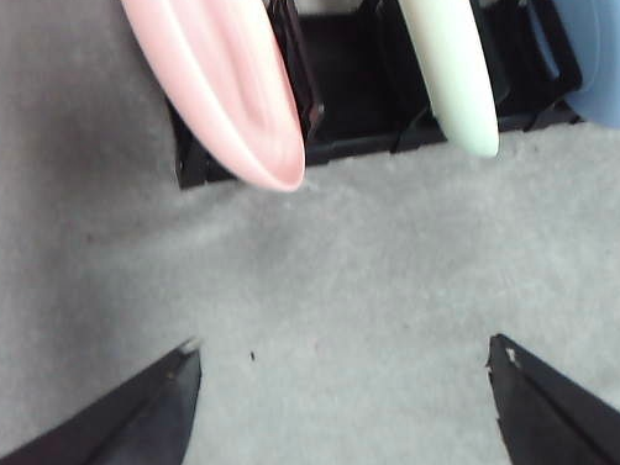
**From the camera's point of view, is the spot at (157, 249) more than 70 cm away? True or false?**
false

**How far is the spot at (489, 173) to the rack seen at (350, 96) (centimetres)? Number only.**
13.2

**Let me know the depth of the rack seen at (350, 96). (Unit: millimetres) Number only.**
420

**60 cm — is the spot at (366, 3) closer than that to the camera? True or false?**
true

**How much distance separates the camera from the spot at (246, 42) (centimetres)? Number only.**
36.6

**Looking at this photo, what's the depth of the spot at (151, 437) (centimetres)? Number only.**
10.0

